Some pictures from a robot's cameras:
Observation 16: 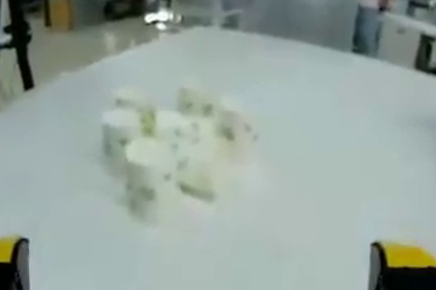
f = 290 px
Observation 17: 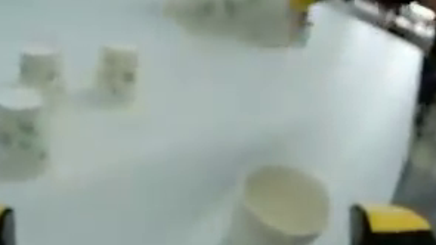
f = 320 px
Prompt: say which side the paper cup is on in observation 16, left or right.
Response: left

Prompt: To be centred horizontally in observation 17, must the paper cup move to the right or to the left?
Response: right

